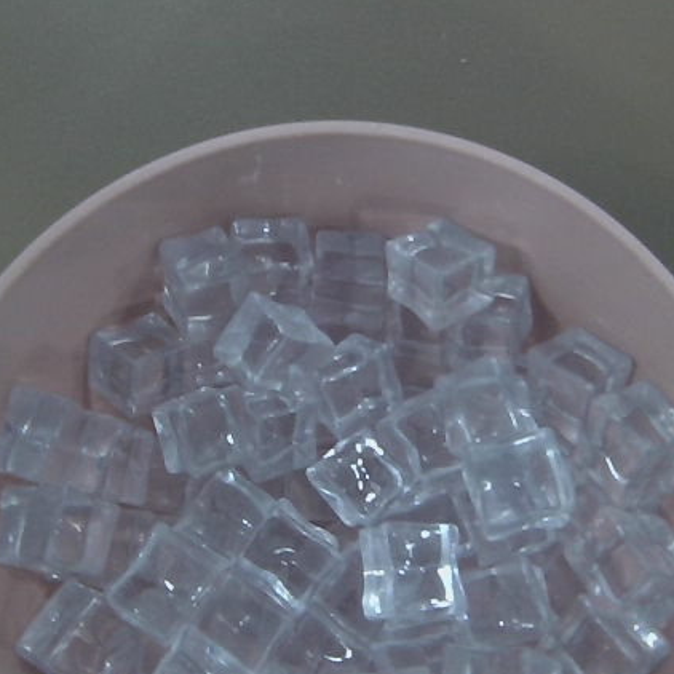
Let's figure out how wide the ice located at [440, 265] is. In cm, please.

Around 2.8 centimeters across.

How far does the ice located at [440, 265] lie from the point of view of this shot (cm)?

It's 19.7 centimeters away.

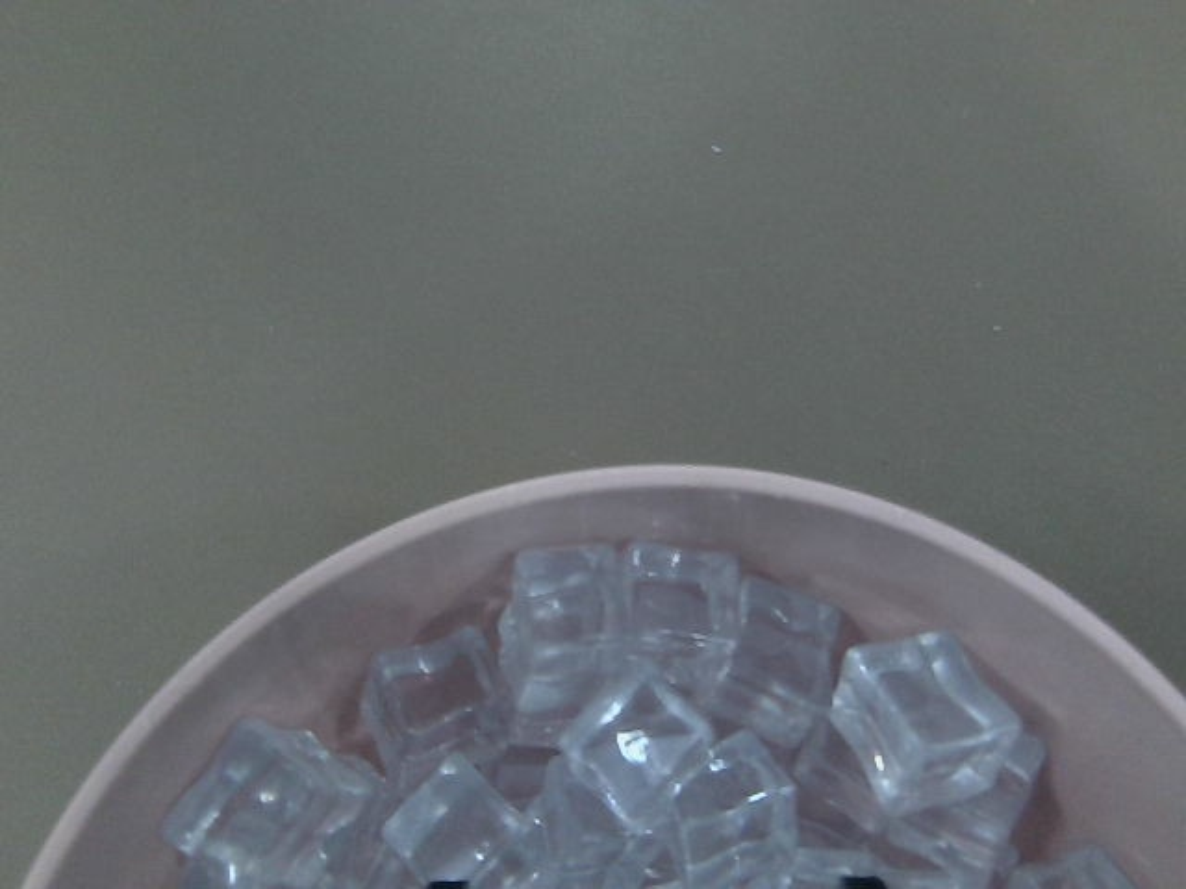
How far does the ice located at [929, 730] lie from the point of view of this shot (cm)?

It's 14.7 centimeters away.

